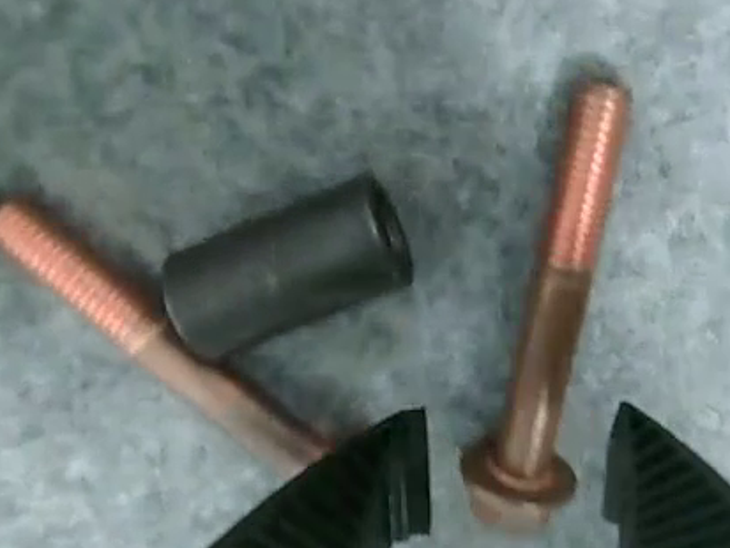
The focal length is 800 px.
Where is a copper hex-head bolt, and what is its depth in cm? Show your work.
Location: (518, 481)
Edges: (510, 531), (574, 88)
Span in pixels = √((574 − 510)² + (531 − 88)²) = 448 px
Real span ≈ 7.4 cm
Distance = focal length × real span / span in pixels = 800 × 7.4 / 448 = 13.2 cm
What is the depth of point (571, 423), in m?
0.147
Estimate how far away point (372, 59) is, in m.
0.120
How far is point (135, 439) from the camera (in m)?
0.146
